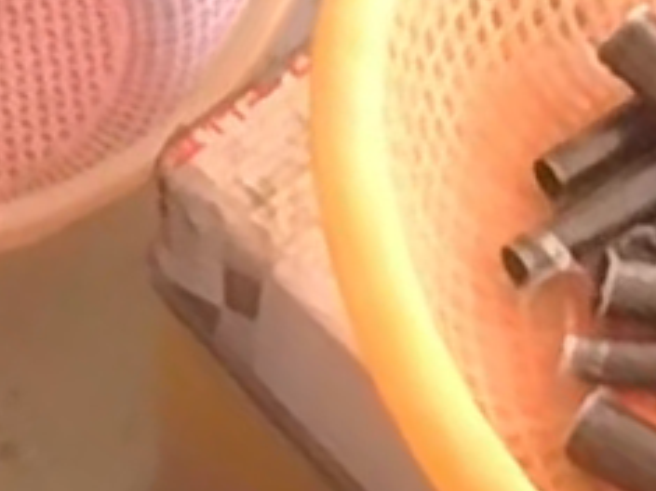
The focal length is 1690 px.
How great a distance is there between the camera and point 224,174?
588mm

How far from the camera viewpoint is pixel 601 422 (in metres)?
0.53

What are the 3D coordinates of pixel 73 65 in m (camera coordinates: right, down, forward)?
(-0.145, -0.102, 0.960)

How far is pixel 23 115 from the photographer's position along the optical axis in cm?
95.1

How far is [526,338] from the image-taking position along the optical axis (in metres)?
0.56

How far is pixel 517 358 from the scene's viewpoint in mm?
552

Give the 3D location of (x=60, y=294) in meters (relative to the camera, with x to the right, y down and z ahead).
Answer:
(-0.139, 0.025, 0.871)

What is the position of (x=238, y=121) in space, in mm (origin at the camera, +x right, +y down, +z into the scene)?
(-32, -44, 599)

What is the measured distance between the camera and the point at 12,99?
956 millimetres

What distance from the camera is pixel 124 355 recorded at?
859 mm

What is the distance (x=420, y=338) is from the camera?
0.42 metres

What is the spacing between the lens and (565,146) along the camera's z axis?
587 millimetres
